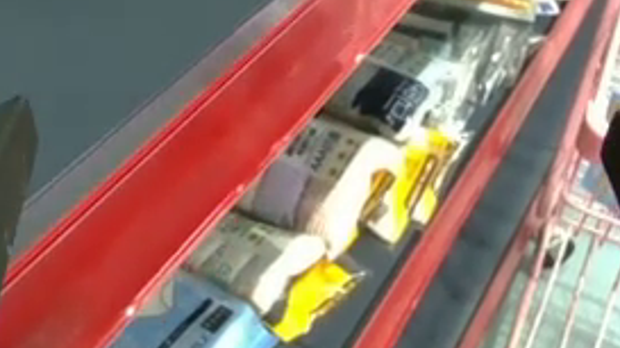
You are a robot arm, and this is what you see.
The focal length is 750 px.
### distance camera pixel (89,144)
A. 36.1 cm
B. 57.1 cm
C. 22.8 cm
C

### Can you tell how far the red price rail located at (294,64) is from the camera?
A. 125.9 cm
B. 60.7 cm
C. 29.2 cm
C

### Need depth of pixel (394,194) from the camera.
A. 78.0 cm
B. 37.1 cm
A

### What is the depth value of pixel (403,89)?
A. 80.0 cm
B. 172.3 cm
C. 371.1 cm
A

